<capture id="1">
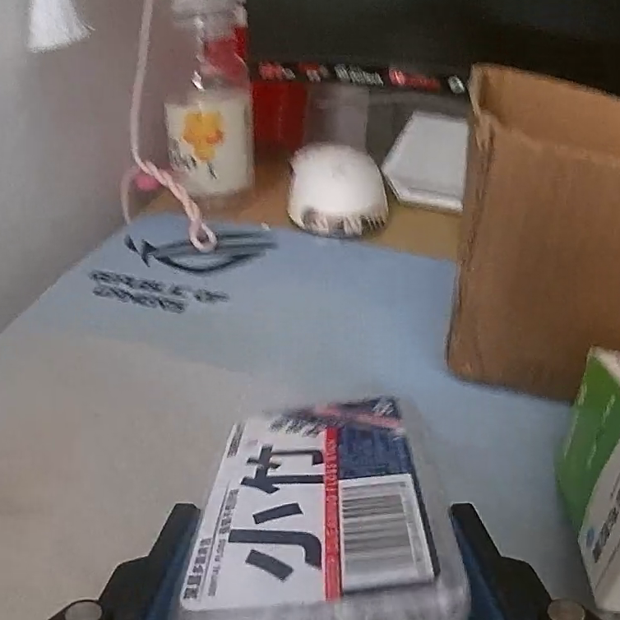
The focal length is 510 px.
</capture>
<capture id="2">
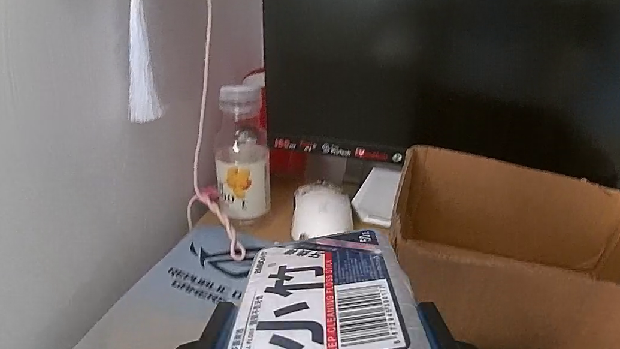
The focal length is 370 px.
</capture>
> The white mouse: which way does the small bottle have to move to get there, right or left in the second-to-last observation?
right
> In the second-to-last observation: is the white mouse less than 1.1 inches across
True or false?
False
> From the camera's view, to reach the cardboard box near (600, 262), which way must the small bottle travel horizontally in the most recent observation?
right
